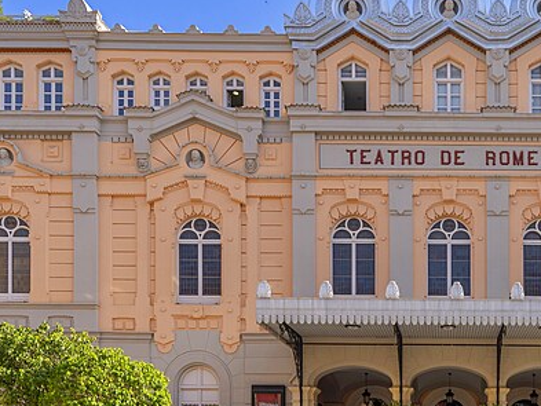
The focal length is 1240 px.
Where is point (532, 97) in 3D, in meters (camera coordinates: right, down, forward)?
(8.15, -3.34, 38.18)

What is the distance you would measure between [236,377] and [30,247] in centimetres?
746

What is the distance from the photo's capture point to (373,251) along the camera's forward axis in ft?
125

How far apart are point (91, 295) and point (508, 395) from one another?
1336 cm

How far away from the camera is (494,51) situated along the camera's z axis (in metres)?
38.1

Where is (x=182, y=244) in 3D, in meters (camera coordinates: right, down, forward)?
(-2.69, 1.29, 39.10)

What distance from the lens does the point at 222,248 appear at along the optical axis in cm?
3884

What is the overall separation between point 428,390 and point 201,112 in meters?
11.3

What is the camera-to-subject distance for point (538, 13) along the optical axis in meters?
38.5

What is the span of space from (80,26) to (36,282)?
7952 millimetres

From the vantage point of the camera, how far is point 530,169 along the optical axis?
37.5m

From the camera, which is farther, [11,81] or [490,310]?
[11,81]

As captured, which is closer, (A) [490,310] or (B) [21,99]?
(A) [490,310]

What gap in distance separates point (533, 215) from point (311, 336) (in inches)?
306

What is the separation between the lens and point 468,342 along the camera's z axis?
121 feet

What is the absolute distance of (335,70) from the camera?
3893cm

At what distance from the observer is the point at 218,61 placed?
39397 mm

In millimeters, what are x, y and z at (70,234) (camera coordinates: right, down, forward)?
(-6038, 979, 39058)

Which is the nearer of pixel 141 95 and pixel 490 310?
pixel 490 310

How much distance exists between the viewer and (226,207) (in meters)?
38.8

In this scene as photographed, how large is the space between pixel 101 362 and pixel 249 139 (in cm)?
1534
